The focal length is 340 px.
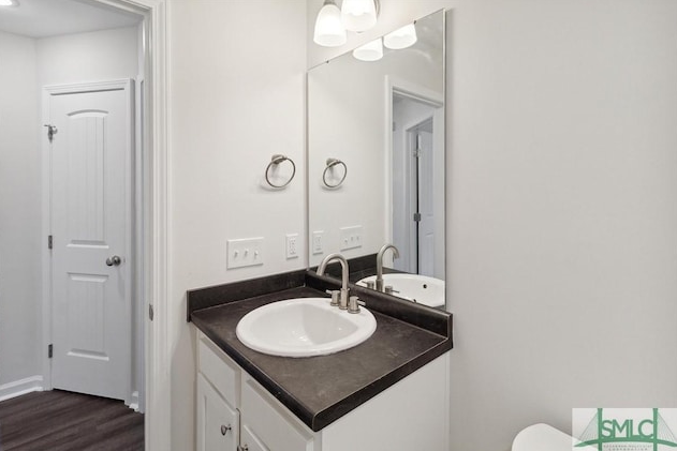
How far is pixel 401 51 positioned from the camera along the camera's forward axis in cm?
129

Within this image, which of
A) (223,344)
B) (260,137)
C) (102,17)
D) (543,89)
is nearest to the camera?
(543,89)

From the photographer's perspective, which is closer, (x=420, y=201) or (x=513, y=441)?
(x=513, y=441)

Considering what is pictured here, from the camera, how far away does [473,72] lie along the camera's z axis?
42.8 inches

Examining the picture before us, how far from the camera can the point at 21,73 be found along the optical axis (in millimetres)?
2324

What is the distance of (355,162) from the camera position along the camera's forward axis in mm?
1571

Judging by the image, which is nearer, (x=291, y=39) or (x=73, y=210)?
(x=291, y=39)

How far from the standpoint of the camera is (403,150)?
4.38ft

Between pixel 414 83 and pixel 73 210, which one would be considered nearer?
pixel 414 83

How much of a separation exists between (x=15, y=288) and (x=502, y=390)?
301 centimetres

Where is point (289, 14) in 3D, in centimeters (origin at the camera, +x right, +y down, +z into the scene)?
(-24, -102, 166)

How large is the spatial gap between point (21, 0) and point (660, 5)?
2876 mm

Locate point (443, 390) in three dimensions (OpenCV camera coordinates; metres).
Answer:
(0.36, 0.56, 1.17)

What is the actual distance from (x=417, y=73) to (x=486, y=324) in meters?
0.89

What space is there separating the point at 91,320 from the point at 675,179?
9.84 ft

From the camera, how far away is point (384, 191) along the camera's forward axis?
1.43 m

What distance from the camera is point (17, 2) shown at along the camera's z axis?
6.48 ft

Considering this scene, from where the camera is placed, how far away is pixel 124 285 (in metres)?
2.26

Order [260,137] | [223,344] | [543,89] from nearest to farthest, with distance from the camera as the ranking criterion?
1. [543,89]
2. [223,344]
3. [260,137]

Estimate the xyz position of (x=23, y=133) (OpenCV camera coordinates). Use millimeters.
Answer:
(-2129, -624, 2334)

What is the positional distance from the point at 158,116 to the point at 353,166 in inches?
31.9

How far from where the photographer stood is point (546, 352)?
0.96 meters

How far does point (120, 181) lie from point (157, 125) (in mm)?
1190
